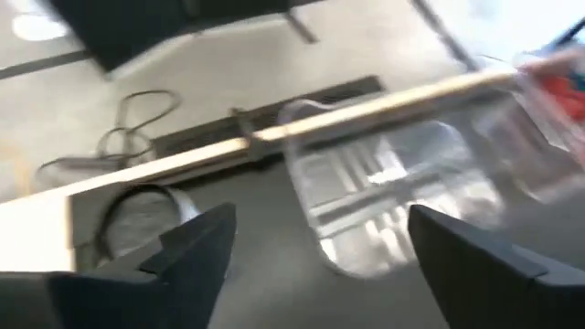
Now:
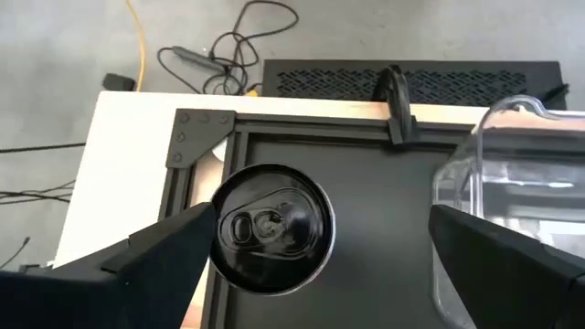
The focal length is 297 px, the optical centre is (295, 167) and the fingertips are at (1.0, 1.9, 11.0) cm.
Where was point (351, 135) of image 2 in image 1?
[225, 167]
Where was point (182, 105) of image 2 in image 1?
[70, 192]
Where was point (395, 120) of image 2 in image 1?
[250, 145]
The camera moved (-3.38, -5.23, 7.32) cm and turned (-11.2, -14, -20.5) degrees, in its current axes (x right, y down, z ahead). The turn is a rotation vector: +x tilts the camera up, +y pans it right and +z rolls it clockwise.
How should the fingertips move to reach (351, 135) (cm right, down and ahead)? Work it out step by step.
Match in image 1: (225, 167)
Lens distortion: small
Corrected for the turn = (225, 167) rotated by (11.2, 14, 20.5) degrees = (312, 98)
Parallax in x = 312 - 351 = -39 px
Pixels from centre = 312 - 295 = 17 px
Depth = (focal length * move right - pixels from centre * move ahead) / parallax = (297 * (-3.38) - 17 * 7.32) / (-39) = (-1003.86 - 124.44) / (-39) = -1128.3 / (-39) = 28.9 cm
Right of the camera = (x - centre x) * depth / focal length = (351 - 295) * 28.9 / 297 = 5.4 cm
Down from the camera = (y - centre y) * depth / focal length = (135 - 167) * 28.9 / 297 = -3.1 cm
Offset = (right, down, depth) - fingertips = (5.4, -3.1, 28.9) - (1.0, 1.9, 11.0) = (4.4, -5.0, 17.9) cm
If I closed now, would that point be between the fingertips? no
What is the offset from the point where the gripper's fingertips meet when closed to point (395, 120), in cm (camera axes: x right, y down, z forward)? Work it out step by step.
Match in image 1: (250, 145)
Lens distortion: small
Corrected for the turn = (250, 145) rotated by (11.2, 14, 20.5) degrees = (343, 84)
Parallax in x = 343 - 395 = -52 px
Pixels from centre = 343 - 295 = 48 px
Depth = (focal length * move right - pixels from centre * move ahead) / parallax = (297 * (-3.38) - 48 * 7.32) / (-52) = (-1003.86 - 351.36) / (-52) = -1355.22 / (-52) = 26.1 cm
Right of the camera = (x - centre x) * depth / focal length = (395 - 295) * 26.1 / 297 = 8.8 cm
Down from the camera = (y - centre y) * depth / focal length = (120 - 167) * 26.1 / 297 = -4.1 cm
Offset = (right, down, depth) - fingertips = (8.8, -4.1, 26.1) - (1.0, 1.9, 11.0) = (7.8, -6.0, 15.1) cm
If I closed now, would that point be between the fingertips? no
